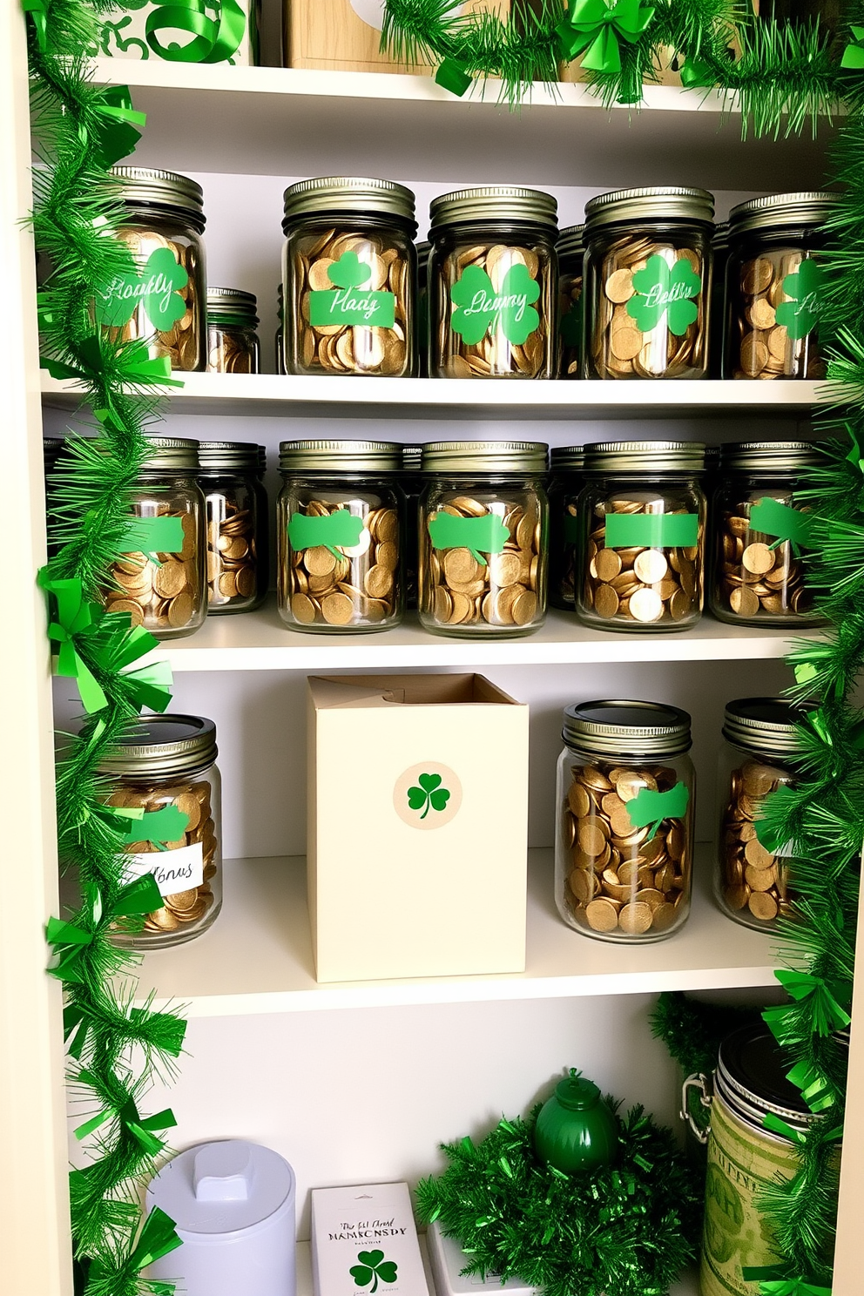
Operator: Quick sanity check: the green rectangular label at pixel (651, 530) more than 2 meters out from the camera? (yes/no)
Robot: no
